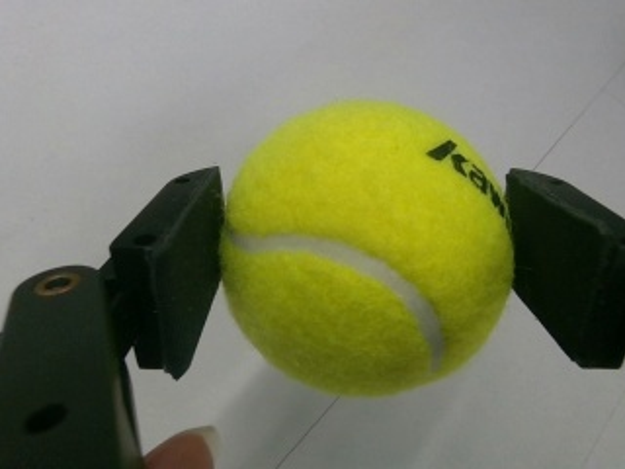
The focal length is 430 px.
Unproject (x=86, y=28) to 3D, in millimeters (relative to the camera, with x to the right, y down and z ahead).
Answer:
(-129, -118, 249)

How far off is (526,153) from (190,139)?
181mm

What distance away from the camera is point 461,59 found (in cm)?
25.3

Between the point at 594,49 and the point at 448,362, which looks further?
the point at 594,49

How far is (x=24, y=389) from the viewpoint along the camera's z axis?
0.053 metres

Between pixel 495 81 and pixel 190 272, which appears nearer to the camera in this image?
pixel 190 272

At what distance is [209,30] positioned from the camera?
0.252 metres

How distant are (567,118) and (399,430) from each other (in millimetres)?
200

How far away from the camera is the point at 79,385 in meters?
0.054

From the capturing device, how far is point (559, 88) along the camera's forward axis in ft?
0.815

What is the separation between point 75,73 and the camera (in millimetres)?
235

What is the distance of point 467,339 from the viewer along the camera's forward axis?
2.89 inches

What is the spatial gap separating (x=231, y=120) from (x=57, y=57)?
104 mm

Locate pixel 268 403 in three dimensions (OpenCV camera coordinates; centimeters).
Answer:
(-1.8, 6.9, 17.3)

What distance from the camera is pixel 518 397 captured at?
0.178m

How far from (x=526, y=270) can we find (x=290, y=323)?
0.184 ft
